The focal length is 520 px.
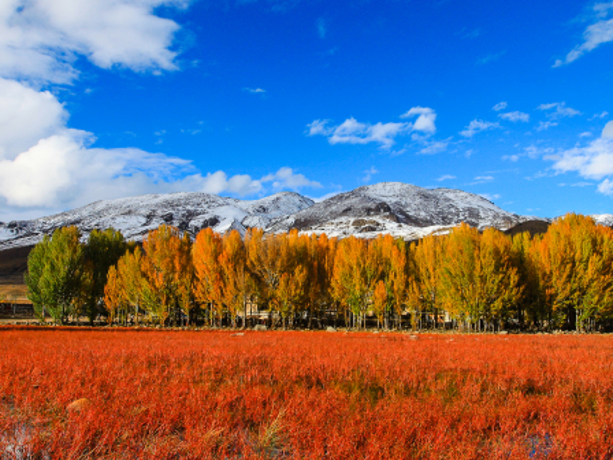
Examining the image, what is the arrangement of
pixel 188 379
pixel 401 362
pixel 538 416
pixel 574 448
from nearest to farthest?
pixel 574 448, pixel 538 416, pixel 188 379, pixel 401 362

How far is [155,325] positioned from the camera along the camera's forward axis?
58749 millimetres

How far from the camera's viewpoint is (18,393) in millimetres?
10354

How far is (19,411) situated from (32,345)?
547 inches

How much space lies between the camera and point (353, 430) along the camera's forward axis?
23.5 feet

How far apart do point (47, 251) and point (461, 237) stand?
45419 millimetres

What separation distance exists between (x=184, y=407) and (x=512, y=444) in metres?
5.12

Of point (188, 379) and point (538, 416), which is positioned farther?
point (188, 379)

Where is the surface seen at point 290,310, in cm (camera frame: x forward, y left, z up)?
(5342, 138, -835)

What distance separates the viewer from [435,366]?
46.6ft

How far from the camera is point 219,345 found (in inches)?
858

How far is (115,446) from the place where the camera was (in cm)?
655

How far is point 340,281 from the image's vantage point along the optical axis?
55.4 m

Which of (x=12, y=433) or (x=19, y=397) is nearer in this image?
(x=12, y=433)

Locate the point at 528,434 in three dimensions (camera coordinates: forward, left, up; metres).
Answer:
(7.87, -3.44, -3.16)

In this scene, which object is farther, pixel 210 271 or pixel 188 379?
pixel 210 271

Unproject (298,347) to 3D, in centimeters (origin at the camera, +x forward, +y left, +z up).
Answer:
(2061, 21, -468)

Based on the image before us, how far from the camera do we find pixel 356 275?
54.9m

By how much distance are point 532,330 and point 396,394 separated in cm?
4550

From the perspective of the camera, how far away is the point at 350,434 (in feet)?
22.7

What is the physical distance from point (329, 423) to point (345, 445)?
57.6 inches

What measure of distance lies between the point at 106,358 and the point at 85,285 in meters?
45.7

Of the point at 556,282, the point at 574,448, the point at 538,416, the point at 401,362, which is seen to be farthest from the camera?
the point at 556,282
